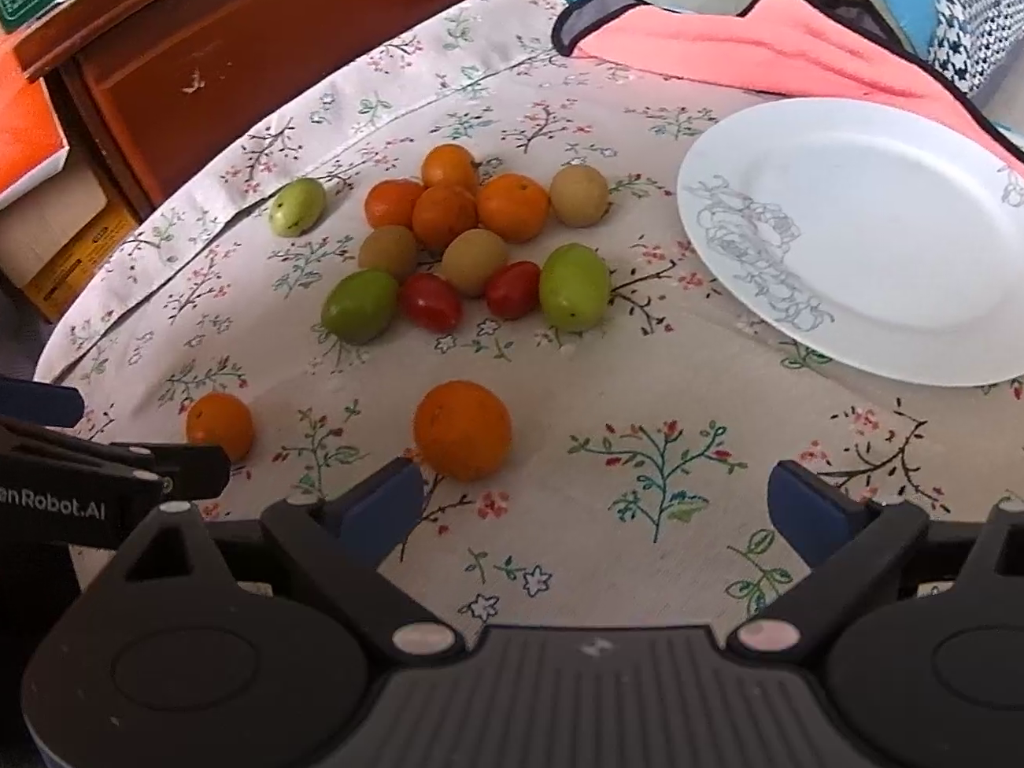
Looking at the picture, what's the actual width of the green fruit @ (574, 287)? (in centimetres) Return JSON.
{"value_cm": 2.7}
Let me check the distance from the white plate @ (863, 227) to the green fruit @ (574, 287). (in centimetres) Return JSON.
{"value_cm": 14.3}
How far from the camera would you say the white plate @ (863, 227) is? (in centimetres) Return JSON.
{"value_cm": 25.4}
